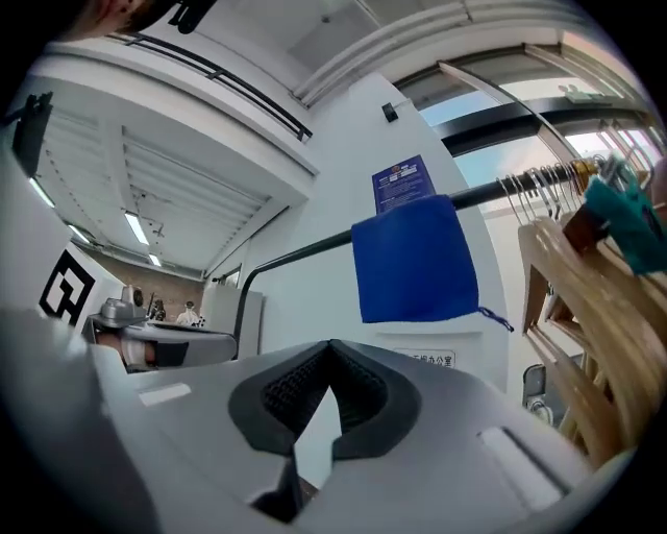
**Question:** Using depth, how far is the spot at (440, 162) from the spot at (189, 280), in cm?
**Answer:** 604.0 centimeters

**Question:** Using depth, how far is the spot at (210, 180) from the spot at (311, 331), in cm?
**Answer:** 172.7 centimeters

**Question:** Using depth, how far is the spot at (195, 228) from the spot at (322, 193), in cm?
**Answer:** 236.2 centimeters

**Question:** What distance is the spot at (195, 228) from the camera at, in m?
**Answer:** 2.031 meters

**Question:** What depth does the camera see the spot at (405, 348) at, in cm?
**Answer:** 52.8 centimeters

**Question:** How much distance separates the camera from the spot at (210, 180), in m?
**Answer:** 1.236 meters

